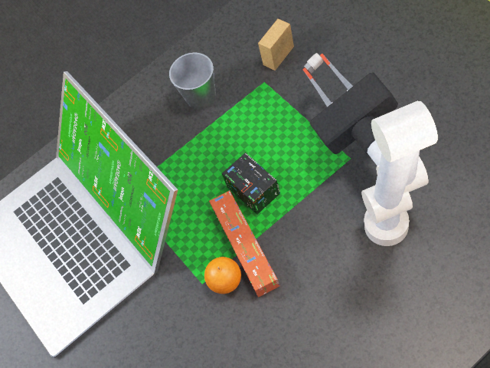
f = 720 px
* **depth to the box at (276, 44):** 1.45 m
* **the laptop at (83, 225) distance from lens:** 1.39 m
* **straight-line distance the laptop at (83, 225) to the surface at (447, 364):** 0.71 m
* **the cup at (194, 76) or the surface at (230, 271) nearer camera:** the surface at (230, 271)
